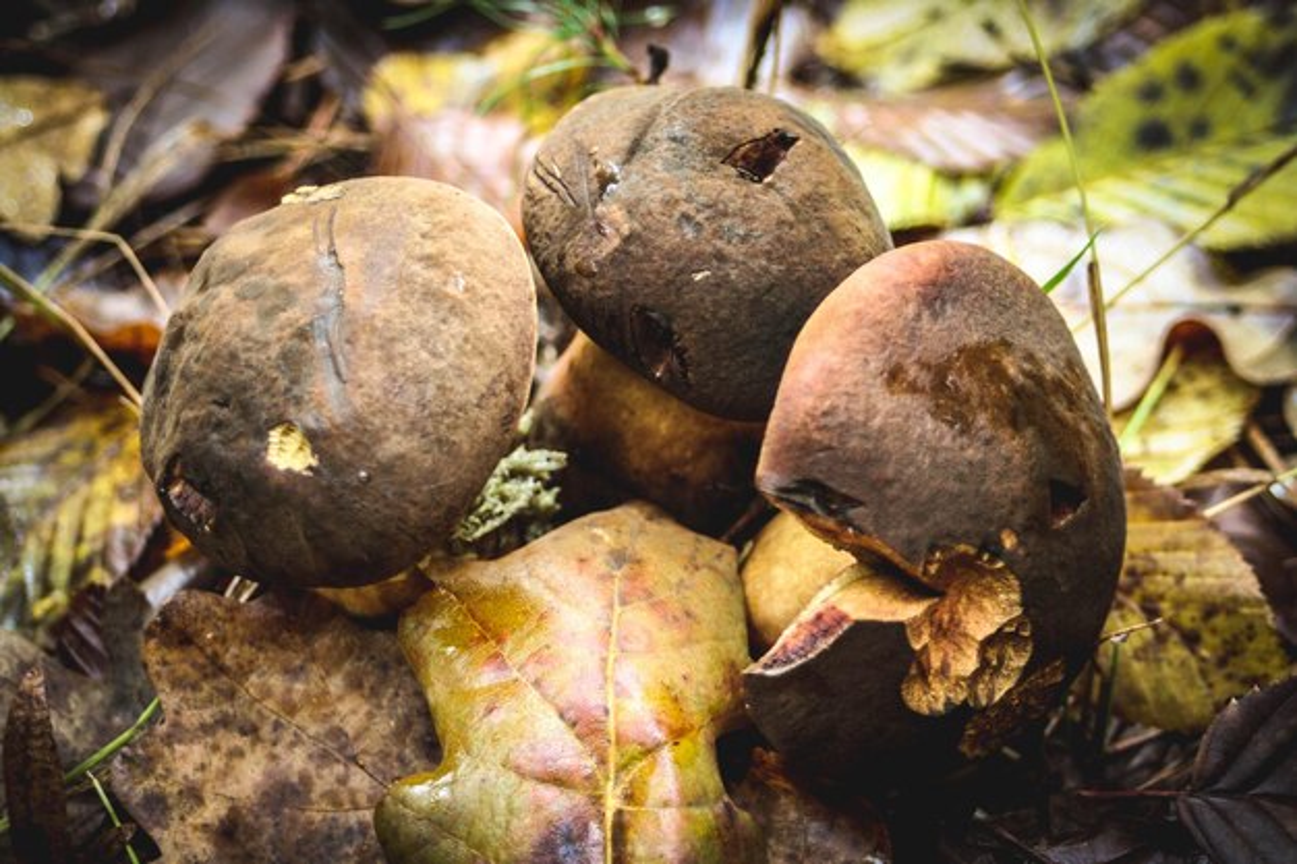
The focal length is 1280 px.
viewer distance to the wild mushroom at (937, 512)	21 cm
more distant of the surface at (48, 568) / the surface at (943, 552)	the surface at (48, 568)
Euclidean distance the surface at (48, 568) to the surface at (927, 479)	22 cm
